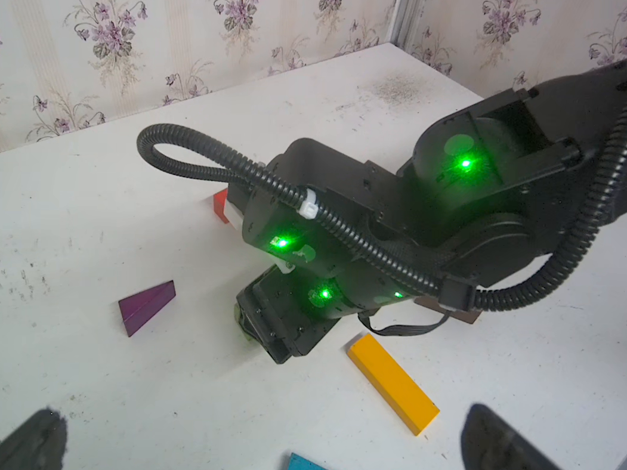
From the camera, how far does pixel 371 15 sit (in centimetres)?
91.5

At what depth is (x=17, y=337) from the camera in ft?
1.26

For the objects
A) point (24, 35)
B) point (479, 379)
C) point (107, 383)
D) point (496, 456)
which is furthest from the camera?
point (24, 35)

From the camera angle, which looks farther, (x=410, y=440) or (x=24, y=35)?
(x=24, y=35)

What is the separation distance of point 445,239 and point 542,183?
50 millimetres

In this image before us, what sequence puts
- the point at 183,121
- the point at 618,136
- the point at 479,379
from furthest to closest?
the point at 183,121 → the point at 479,379 → the point at 618,136

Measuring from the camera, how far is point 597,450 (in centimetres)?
42.4

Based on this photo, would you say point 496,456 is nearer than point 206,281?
Yes

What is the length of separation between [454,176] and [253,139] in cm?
46.2

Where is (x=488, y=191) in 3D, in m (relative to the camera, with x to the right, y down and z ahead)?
(0.083, -0.021, 0.206)

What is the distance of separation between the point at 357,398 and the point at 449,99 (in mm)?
592

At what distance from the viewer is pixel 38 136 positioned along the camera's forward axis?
58.0cm

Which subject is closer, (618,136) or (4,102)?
(618,136)

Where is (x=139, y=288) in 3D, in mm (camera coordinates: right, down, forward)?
(-199, 56, 441)

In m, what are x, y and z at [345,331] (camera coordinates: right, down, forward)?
(0.031, 0.096, 0.453)

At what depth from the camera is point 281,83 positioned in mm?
758

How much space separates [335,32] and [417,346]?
67.5 cm

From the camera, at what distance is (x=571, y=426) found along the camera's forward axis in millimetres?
434

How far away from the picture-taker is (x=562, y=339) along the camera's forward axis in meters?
0.49

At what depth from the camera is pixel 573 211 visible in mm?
204

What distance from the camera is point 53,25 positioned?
51.0cm

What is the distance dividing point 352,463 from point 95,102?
1.970 feet

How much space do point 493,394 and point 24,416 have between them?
17.52 inches
